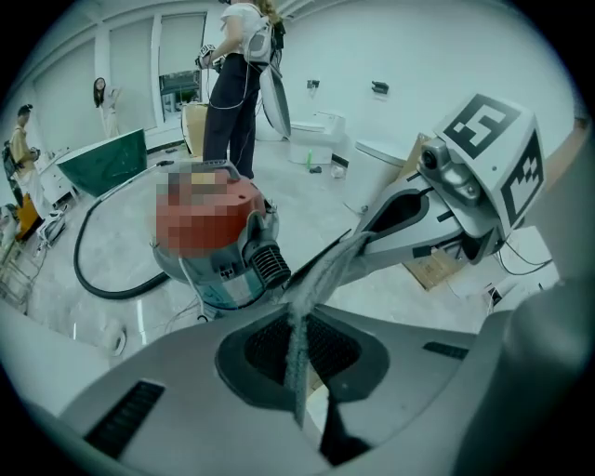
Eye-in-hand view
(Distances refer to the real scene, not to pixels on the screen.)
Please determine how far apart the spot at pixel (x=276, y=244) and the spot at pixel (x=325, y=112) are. approx. 76.2 inches
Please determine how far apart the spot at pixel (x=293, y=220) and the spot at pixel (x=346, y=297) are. approx. 20.3 inches
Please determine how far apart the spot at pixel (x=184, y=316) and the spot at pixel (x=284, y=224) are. approx. 25.9 inches
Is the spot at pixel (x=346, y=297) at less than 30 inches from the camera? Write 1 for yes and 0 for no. 1
